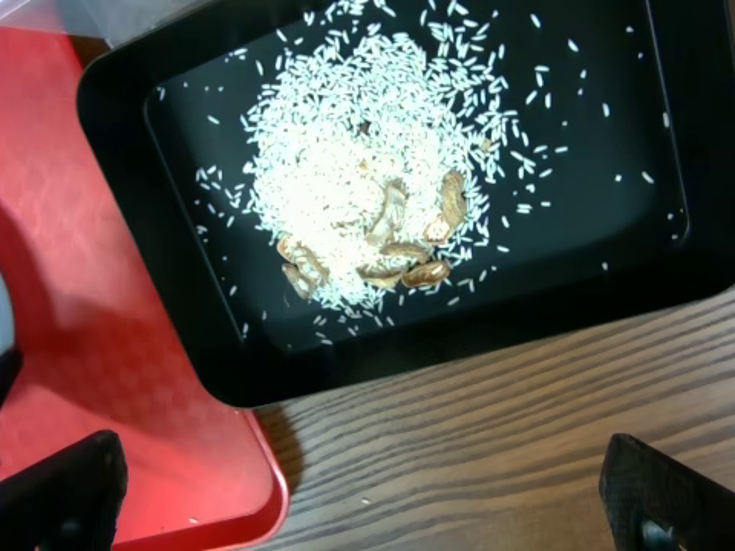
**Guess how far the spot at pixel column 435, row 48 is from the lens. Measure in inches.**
around 9.2in

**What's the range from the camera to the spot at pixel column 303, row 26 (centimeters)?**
around 24.0cm

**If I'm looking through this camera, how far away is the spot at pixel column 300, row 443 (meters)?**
around 0.316m

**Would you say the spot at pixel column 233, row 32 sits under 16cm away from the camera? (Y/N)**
N

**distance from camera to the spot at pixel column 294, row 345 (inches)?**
around 11.5in

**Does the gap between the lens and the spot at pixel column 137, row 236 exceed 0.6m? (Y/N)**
N

